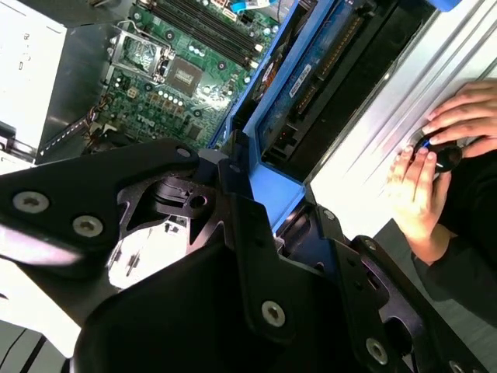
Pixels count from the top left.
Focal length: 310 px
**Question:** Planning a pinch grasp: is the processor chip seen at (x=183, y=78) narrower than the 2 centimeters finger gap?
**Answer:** no

